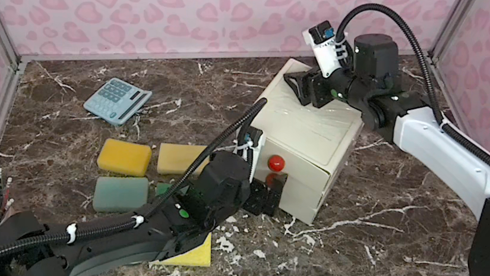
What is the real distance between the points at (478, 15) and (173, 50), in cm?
78.8
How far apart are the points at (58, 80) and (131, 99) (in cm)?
23.1
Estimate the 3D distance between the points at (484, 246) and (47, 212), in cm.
79.2
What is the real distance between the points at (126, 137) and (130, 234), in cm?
53.0
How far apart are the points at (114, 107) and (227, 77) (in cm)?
30.8
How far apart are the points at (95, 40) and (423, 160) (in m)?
0.91
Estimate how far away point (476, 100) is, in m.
1.12
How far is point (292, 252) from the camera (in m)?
0.89
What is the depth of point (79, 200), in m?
0.97
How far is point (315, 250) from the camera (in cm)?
88.8
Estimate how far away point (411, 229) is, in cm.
91.7
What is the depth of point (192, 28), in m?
1.21
